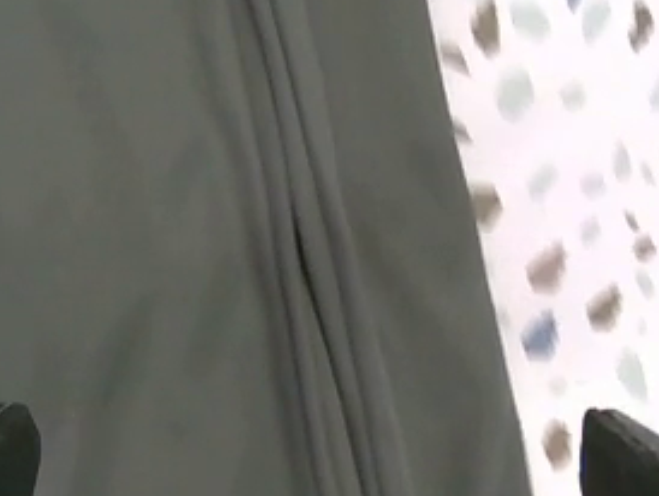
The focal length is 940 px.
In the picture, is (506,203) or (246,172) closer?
(246,172)

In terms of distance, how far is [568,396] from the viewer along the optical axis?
1.187 feet

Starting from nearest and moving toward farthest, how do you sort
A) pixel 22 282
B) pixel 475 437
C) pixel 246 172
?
pixel 22 282
pixel 246 172
pixel 475 437

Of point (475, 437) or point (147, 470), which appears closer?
point (147, 470)

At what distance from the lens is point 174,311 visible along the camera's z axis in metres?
0.310

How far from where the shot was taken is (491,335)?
35.2 cm

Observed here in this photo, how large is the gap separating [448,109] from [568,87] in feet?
0.182

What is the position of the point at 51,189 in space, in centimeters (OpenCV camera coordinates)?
(-8.8, -1.8, 30.0)

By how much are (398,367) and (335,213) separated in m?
0.060

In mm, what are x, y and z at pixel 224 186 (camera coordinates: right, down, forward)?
(-35, -21, 319)

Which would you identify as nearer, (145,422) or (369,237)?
(145,422)

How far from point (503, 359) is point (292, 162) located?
0.109 metres

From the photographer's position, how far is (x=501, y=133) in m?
0.359

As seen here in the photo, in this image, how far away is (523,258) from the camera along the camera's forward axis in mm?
359

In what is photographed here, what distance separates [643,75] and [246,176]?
17.6 centimetres

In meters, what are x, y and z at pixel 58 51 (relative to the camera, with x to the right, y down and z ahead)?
(-0.086, -0.062, 0.303)

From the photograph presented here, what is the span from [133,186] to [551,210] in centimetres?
16.1

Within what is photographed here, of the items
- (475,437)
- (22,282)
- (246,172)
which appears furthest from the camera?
(475,437)

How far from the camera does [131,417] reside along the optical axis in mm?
303

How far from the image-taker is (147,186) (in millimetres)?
310

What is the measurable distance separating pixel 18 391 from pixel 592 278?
218 mm

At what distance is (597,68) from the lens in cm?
37.7

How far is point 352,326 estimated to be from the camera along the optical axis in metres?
0.331
